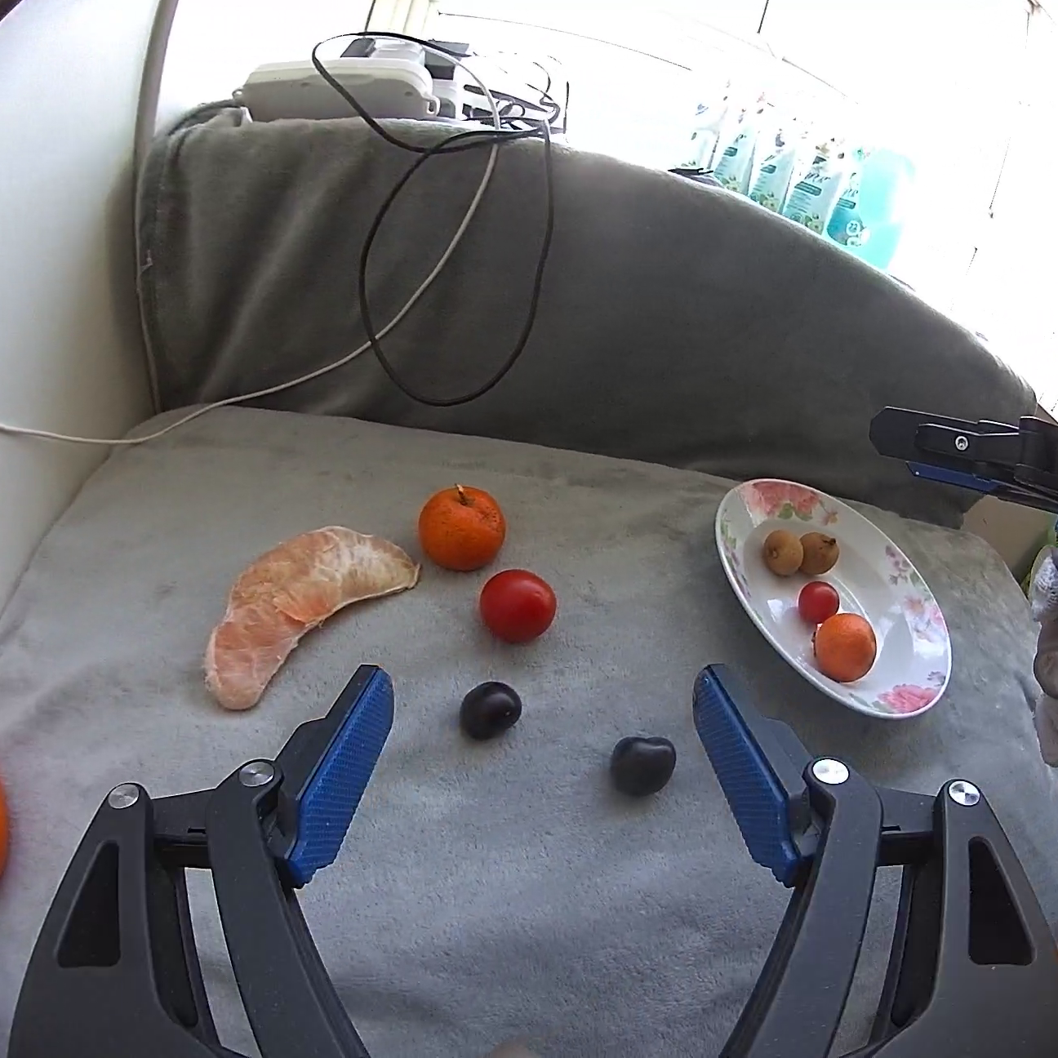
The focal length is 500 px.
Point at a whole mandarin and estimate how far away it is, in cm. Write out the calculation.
Location: (463, 527)
Edge pixels: (417, 521), (505, 536)
Apparent span = √((505 − 417)² + (536 − 521)²) = 89 px
Actual span ≈ 4.1 cm
Depth = focal length × actual span / apparent span = 500 × 4.1 / 89 = 23.0 cm
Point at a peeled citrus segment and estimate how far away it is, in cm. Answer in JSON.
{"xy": [300, 601], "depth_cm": 18.4}
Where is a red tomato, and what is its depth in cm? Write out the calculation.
Location: (517, 605)
Edge pixels: (478, 606), (557, 606)
Apparent span = 557 − 478 = 79 px
Actual span ≈ 3.3 cm
Depth = focal length × actual span / apparent span = 500 × 3.3 / 79 = 20.9 cm
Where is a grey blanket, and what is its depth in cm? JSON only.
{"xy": [472, 895], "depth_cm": 13.3}
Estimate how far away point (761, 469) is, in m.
0.38
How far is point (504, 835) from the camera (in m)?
0.15
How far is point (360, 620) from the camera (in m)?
0.20
